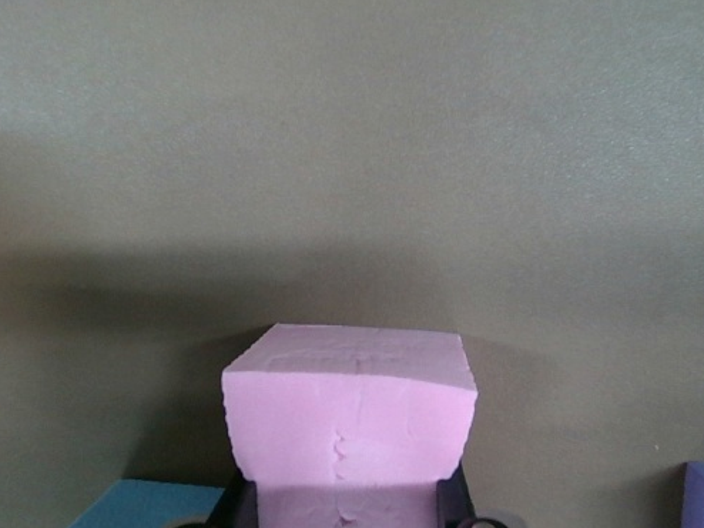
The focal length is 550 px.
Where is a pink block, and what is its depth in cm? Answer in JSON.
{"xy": [349, 418], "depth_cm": 13.2}
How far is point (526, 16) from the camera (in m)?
0.17
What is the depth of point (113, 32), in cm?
18.3
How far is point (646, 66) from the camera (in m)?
0.17
